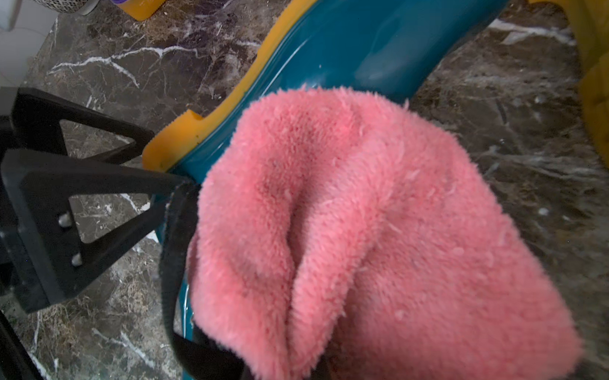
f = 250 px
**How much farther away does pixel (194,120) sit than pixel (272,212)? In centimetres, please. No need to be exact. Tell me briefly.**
7 centimetres, approximately.

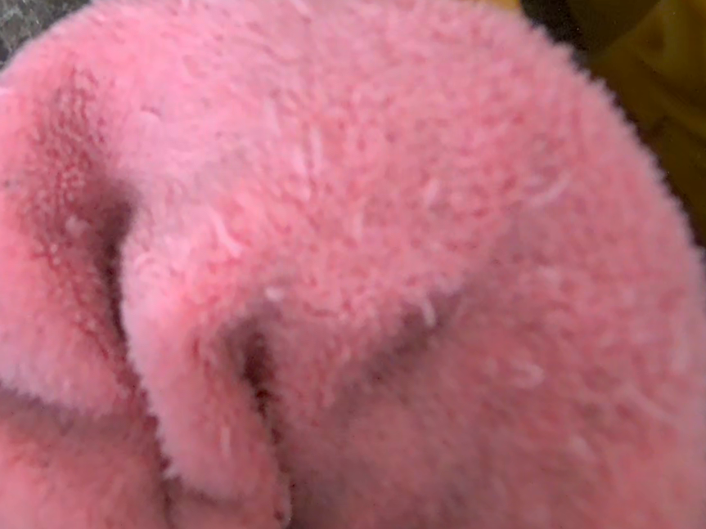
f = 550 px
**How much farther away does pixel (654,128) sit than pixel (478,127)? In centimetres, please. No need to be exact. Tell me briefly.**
8 centimetres, approximately.

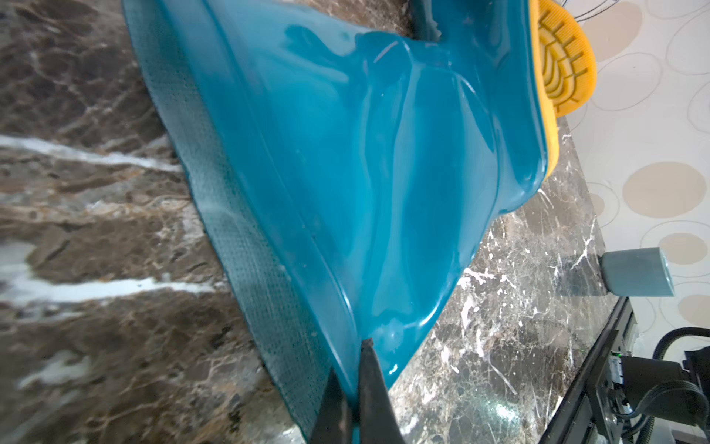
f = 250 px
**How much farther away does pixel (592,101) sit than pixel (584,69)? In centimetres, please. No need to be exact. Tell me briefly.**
31 centimetres, approximately.

